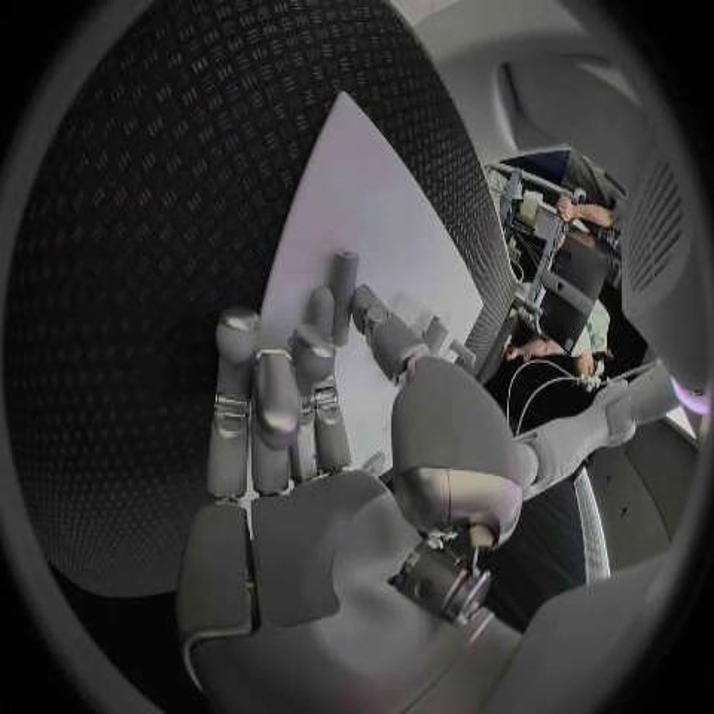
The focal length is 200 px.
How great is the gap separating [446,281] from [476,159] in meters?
0.119

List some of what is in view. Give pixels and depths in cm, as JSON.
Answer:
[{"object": "board", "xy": [372, 194], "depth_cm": 11.0}]

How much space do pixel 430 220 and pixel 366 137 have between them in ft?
0.282

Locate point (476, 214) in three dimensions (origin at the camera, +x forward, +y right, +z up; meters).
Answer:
(0.193, 0.153, 0.138)

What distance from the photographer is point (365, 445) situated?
10.95 inches

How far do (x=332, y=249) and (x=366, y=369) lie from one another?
10.2cm

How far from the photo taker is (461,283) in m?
0.235

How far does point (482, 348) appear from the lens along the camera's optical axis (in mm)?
516

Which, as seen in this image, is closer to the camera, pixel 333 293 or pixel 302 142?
pixel 302 142

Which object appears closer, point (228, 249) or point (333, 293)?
point (228, 249)

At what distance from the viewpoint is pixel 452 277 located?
213 mm

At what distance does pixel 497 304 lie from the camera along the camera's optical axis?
43.1 centimetres

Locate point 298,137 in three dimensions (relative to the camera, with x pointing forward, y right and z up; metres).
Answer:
(0.075, -0.027, 0.087)

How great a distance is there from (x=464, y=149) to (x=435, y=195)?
0.206ft

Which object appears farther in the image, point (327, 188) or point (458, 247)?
point (458, 247)

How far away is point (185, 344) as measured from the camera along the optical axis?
88 mm

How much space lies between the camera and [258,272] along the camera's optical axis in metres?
0.097

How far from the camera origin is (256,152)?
0.069 meters
